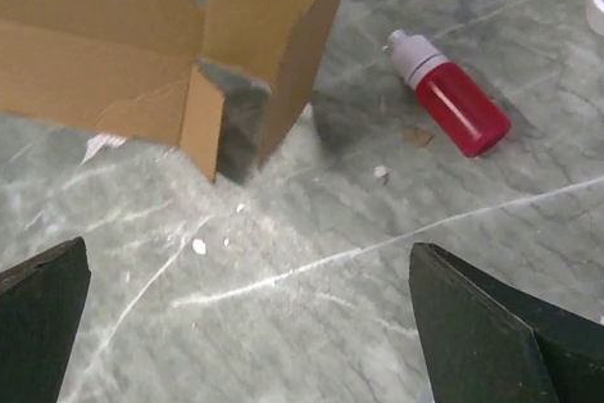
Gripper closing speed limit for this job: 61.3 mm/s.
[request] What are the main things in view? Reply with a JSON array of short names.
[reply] ["cardboard box", "red bottle with a white top", "small pale scraps", "gray marbled surface", "black gripper fingers"]
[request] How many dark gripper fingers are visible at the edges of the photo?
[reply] Two
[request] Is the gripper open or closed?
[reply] The gripper is open.
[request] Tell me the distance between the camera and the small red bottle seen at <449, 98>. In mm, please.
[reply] 207 mm or so.
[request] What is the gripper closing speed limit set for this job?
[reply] 61.3 mm/s
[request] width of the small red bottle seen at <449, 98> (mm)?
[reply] It measures about 19 mm.
